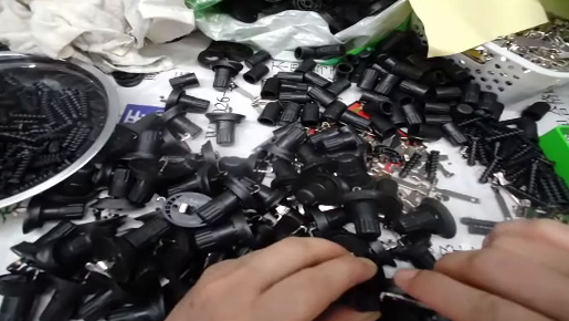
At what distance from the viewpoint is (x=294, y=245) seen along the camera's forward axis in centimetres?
18.9

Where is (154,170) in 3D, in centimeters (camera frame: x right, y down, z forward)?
(-10.2, 0.9, 27.5)

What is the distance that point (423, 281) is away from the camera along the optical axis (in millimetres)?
164

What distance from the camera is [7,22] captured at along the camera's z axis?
294 mm

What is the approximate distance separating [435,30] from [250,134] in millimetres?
211

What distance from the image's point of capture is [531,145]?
34.8 cm

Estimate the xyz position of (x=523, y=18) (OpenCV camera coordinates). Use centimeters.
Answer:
(26.3, -20.7, 34.9)

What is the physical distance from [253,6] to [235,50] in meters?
0.072

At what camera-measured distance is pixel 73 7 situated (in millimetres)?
306

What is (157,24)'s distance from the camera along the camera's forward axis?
32.0 centimetres

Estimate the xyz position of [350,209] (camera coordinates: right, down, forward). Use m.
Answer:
(0.050, 0.047, 0.282)

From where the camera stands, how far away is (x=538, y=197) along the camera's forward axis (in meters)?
0.331

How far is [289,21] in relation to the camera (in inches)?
14.44

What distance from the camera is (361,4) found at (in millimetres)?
348
